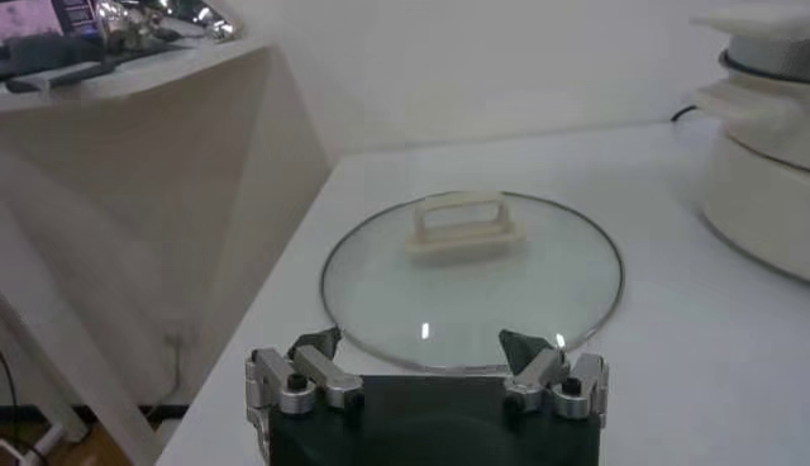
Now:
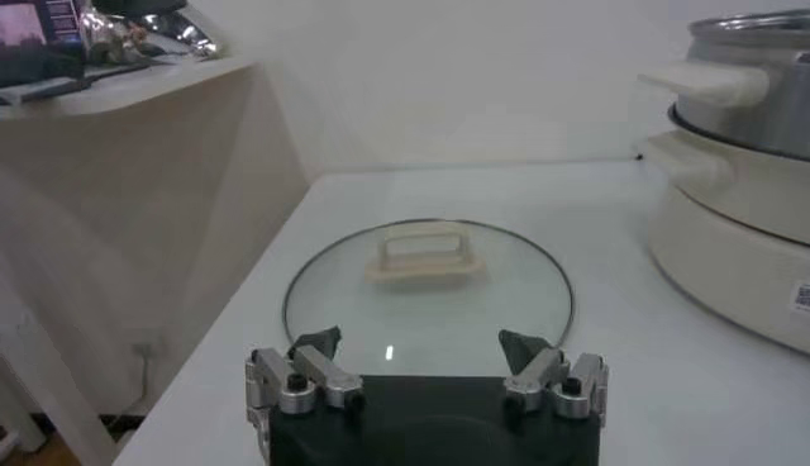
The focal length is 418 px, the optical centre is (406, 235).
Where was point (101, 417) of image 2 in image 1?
[140, 407]
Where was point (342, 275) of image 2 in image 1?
[376, 252]
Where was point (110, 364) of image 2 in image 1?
[144, 356]
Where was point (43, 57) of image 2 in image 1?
[65, 44]
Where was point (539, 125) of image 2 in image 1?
[567, 91]
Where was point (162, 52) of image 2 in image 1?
[179, 36]
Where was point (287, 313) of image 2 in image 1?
[325, 292]
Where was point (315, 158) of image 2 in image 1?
[337, 139]
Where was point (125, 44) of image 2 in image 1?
[141, 31]
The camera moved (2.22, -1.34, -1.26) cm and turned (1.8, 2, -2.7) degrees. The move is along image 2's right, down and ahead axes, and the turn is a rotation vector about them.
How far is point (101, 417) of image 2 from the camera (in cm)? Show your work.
Same point in image 1: (140, 407)
Lens distortion: small
Corrected for the turn = (140, 407) rotated by (-1.8, -2, 2.7) degrees = (107, 413)
Shift in x = 107 − 101 = 6 px, too small to triangulate
Depth by eye ≈ 115.0 cm
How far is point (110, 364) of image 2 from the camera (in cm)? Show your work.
Same point in image 1: (144, 356)
Lens distortion: small
Corrected for the turn = (144, 356) rotated by (-1.8, -2, 2.7) degrees = (115, 360)
Shift in x = 115 − 110 = 5 px, too small to triangulate
Depth by eye ≈ 103.6 cm
